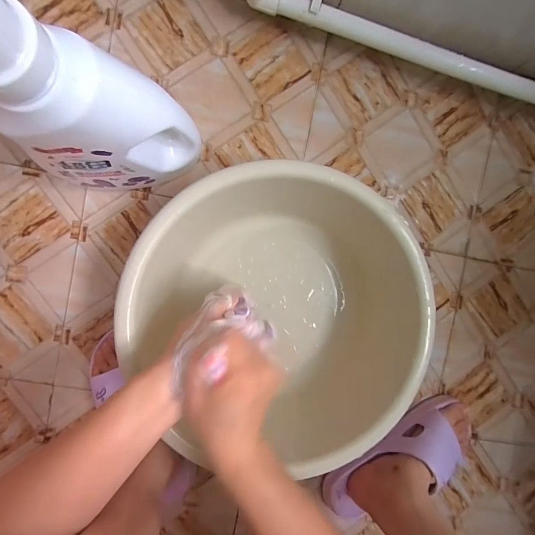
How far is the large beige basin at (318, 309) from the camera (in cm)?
42.2
